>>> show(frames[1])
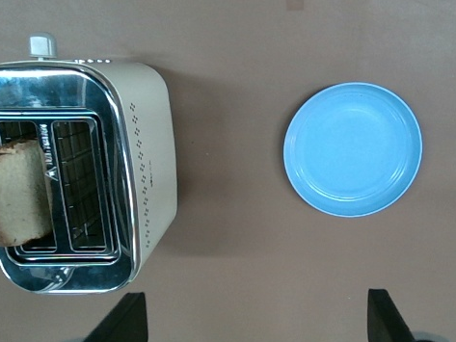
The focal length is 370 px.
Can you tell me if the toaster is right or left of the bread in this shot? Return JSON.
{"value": "right"}

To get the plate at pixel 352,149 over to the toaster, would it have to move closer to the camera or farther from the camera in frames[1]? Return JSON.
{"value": "closer"}

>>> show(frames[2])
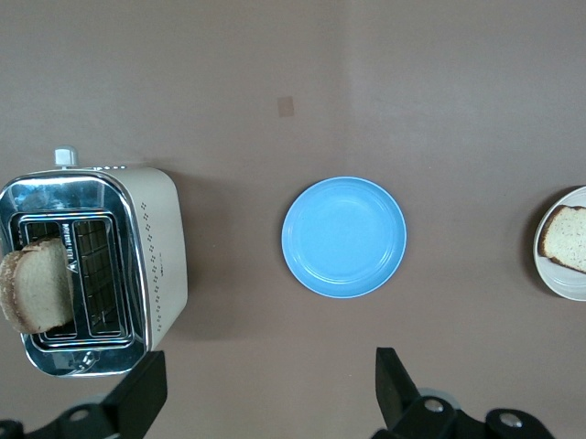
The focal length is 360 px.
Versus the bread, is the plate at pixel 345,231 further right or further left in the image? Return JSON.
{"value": "right"}

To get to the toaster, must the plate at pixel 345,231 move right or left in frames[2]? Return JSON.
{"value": "left"}

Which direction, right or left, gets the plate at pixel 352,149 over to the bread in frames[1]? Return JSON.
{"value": "left"}

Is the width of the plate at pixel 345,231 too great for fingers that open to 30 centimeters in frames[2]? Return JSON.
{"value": false}

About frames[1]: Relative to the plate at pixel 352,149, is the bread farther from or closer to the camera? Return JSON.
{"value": "closer"}

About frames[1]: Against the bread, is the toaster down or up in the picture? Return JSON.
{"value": "up"}

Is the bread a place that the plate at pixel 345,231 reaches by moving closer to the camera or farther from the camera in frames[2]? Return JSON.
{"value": "closer"}

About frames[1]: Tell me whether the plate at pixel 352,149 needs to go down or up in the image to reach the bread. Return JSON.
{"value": "down"}

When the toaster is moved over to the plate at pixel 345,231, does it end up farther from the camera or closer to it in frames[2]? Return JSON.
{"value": "farther"}

